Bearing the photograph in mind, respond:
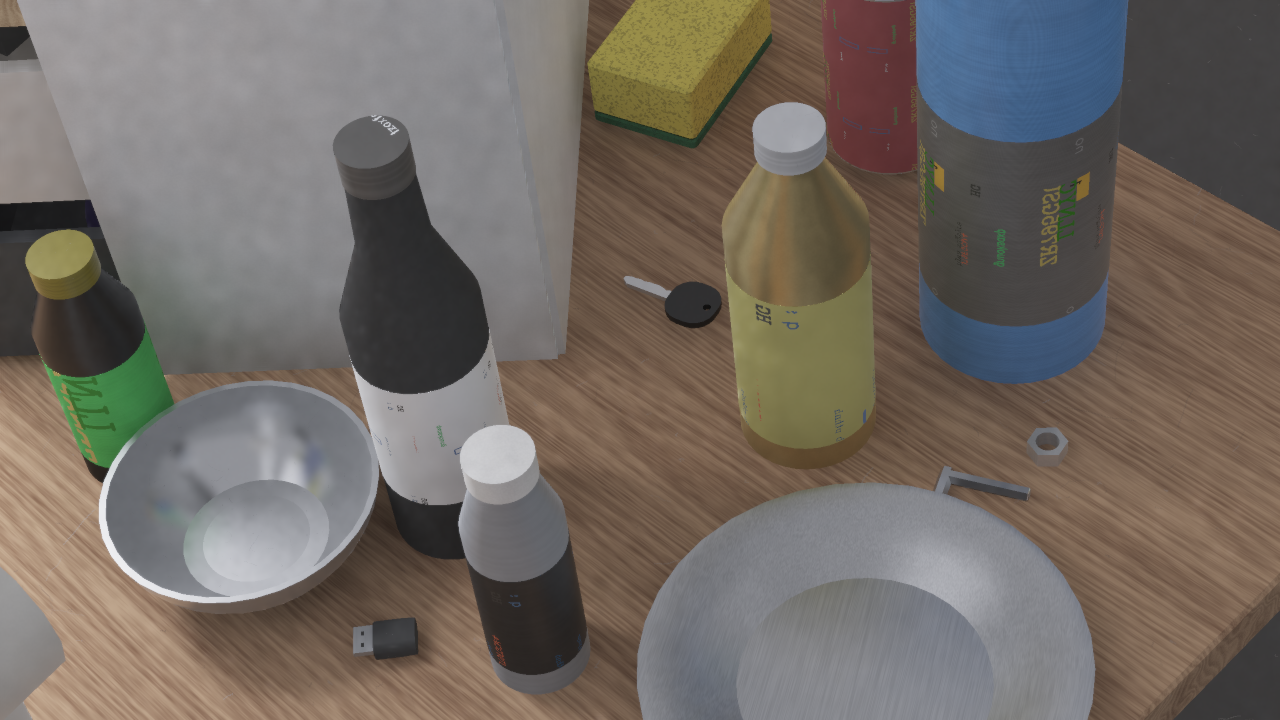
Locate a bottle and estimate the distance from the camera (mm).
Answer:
(800,297), 1025 mm

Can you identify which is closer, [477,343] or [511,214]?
[477,343]

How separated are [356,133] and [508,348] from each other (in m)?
0.238

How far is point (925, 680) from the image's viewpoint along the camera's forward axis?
40.34 inches

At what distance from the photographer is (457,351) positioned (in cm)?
100.2

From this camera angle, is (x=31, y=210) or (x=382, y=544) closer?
(x=382, y=544)

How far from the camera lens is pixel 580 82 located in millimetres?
1286

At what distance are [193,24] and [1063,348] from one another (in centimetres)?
41.9

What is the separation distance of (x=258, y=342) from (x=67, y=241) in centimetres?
13.2

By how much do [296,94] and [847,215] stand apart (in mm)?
243

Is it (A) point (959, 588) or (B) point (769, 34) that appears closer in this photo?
(A) point (959, 588)

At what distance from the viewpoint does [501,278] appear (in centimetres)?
112.9

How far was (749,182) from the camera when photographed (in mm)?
1017

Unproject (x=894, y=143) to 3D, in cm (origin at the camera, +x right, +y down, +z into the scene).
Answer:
(12.7, -10.8, 121.1)

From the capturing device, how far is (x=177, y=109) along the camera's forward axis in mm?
1055

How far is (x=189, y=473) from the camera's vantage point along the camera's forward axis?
112.6 cm

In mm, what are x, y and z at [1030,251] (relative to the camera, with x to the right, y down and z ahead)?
(172, -48, 1067)

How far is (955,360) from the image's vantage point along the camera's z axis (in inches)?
44.82

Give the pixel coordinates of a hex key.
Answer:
[979, 484]
